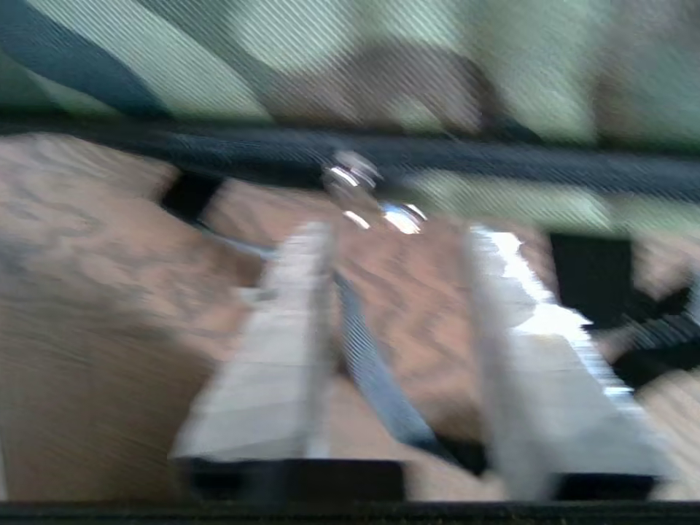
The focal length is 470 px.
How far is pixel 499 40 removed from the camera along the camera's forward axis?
0.10 meters

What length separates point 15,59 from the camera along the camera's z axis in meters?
0.14

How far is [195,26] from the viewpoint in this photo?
11.6 cm

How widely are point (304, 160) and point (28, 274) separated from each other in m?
0.41

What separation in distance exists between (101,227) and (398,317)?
0.827 ft

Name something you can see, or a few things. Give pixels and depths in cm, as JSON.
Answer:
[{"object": "loose black strap", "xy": [368, 372], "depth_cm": 30.8}, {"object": "black zip edging", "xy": [543, 171], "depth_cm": 10.9}]

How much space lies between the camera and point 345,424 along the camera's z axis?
13.31 inches

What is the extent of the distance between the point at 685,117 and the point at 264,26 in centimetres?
9.2

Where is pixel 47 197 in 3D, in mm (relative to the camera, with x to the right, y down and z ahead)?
(-254, -55, 398)

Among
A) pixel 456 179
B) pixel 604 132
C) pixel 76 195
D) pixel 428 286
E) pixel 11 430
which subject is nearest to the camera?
pixel 604 132

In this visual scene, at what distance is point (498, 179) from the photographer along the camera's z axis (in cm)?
11.8

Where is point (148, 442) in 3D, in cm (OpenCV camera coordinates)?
(-17.8, 15.8, 41.7)

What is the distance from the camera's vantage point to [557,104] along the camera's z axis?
99 mm

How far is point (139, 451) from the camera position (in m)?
0.42

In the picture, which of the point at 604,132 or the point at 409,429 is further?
the point at 409,429

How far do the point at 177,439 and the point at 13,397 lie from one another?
0.20 metres

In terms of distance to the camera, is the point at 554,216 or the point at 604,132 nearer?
the point at 604,132

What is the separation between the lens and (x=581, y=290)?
0.14 metres
